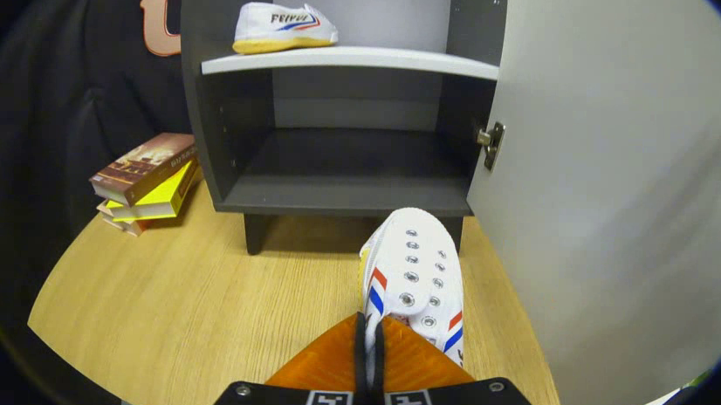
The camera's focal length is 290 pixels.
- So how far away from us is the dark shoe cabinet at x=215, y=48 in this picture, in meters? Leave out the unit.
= 0.266
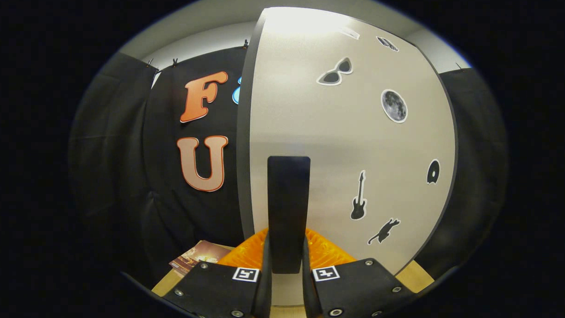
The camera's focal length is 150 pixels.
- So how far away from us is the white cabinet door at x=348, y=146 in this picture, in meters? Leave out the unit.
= 0.139
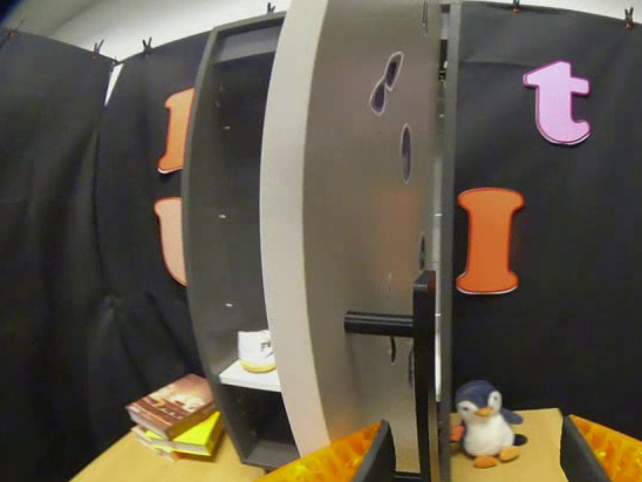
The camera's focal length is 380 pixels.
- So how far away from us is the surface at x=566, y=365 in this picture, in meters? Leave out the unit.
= 0.874
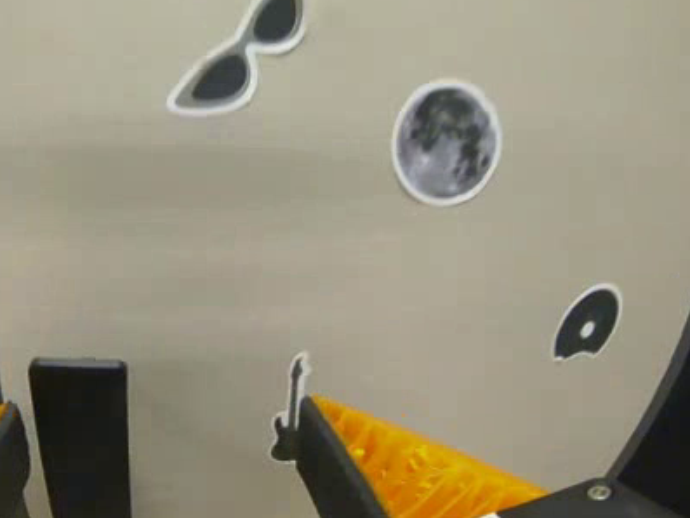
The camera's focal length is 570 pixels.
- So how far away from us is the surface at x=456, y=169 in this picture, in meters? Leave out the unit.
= 0.227
